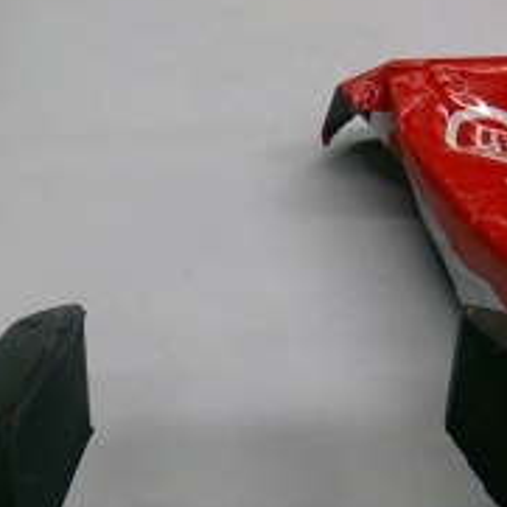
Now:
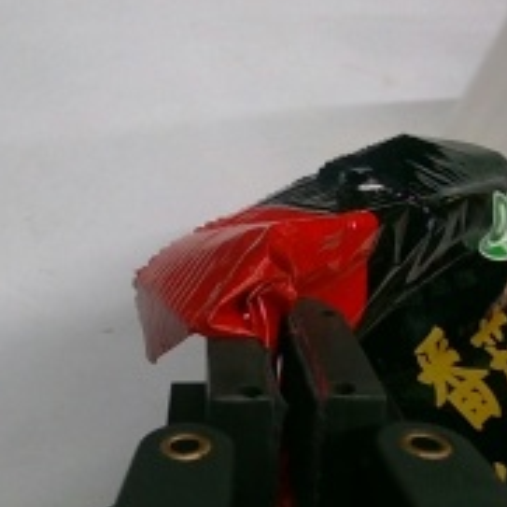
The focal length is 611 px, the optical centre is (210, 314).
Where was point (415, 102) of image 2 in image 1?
out of view
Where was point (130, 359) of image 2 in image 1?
hidden
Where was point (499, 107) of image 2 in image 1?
out of view
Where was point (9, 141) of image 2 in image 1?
[331, 17]
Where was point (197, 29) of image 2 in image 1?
out of view
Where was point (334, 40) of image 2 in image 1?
out of view
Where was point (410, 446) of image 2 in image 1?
on the gripper
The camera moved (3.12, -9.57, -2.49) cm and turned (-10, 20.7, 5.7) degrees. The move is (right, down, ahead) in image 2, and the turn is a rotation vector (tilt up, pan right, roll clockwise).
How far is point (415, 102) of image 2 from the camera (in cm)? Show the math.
In image 1: out of view, so can't triangulate
Depth by eye ≈ 33.7 cm
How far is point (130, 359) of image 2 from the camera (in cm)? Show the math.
In image 1: hidden, so can't triangulate
Depth by eye ≈ 21.5 cm
